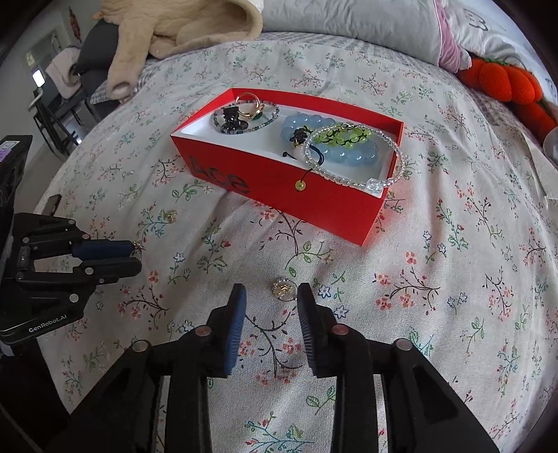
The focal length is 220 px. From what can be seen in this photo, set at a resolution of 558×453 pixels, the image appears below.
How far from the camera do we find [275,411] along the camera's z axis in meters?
0.098

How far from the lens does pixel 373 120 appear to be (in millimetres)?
144

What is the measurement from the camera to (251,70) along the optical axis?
0.347m

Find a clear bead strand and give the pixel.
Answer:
[352,174]

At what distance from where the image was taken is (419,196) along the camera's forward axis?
0.163 metres

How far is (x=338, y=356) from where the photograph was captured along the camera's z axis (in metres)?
0.068

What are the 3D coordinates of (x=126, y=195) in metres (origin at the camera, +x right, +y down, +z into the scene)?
(-0.179, -0.049, 0.215)

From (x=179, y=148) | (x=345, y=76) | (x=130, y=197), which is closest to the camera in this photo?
(x=179, y=148)

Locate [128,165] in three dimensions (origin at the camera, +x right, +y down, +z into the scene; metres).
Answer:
(-0.201, -0.098, 0.239)

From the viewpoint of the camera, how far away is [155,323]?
14.1 cm

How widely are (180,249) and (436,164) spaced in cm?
27.6

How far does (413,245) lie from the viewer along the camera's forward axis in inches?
5.70

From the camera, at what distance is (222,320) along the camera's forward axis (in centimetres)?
8.5

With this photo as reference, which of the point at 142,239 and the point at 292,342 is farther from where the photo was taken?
the point at 142,239

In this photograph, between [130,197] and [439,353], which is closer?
[439,353]

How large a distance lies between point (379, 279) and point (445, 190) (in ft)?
0.415

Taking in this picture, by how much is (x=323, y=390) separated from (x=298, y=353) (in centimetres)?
3.0

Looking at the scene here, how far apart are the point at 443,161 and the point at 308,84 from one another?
0.253 m
